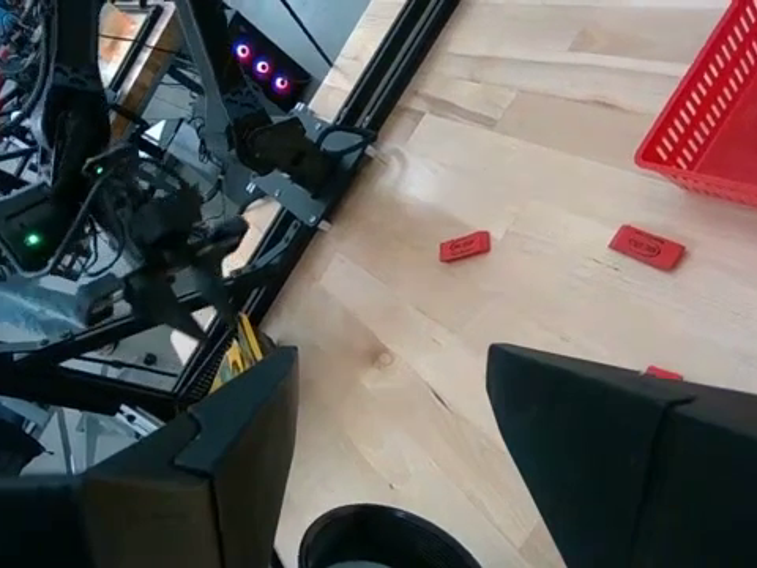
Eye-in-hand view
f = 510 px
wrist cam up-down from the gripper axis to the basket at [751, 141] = Up: 2.4 cm.
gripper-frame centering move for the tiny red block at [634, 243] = Right: 19.7 cm, down: 5.0 cm.
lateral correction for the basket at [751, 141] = Right.
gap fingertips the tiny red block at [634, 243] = 33.4 cm.
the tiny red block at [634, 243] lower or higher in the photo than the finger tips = Higher.
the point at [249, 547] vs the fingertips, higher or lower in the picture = Lower.
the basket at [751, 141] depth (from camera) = 34.4 cm.
